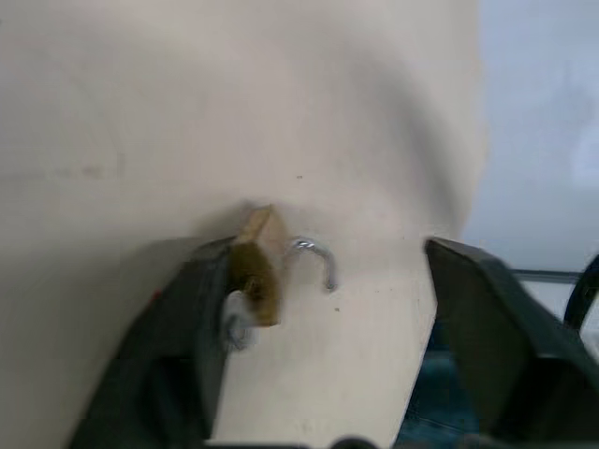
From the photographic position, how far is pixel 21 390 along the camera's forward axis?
62 mm

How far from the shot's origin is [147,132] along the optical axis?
8.3cm

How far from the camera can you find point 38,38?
0.064 m

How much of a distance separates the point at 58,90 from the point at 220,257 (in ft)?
0.153

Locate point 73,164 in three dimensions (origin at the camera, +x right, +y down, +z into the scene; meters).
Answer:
(-0.043, -0.012, 0.070)

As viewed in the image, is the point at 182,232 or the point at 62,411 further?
the point at 182,232

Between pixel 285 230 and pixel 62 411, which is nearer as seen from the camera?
pixel 62 411

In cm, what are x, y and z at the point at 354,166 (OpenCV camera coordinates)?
(2.5, -2.8, 17.1)

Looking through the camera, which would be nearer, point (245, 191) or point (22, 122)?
point (22, 122)

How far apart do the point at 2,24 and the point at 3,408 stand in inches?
2.51

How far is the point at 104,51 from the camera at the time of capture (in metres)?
0.074

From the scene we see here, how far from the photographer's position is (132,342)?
6.8 centimetres

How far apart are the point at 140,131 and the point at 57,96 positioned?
1.7cm

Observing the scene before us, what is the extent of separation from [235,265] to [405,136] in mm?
173

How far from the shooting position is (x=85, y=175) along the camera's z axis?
0.234 feet

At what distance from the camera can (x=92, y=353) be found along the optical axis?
0.072 m

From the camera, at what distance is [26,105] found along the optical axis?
0.063 meters
